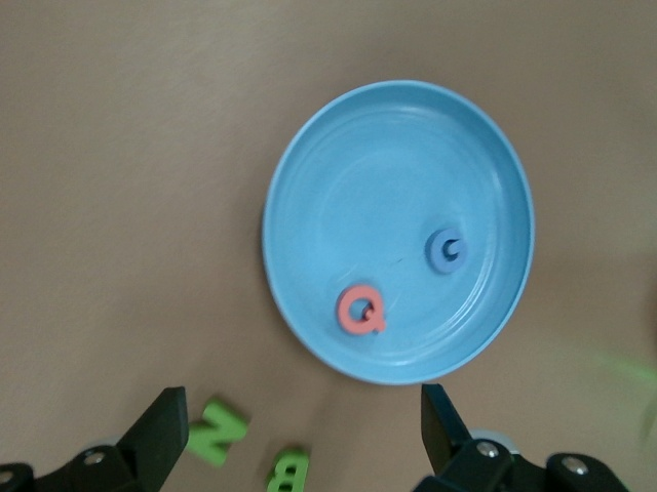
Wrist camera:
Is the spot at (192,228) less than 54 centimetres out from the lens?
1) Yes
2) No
1
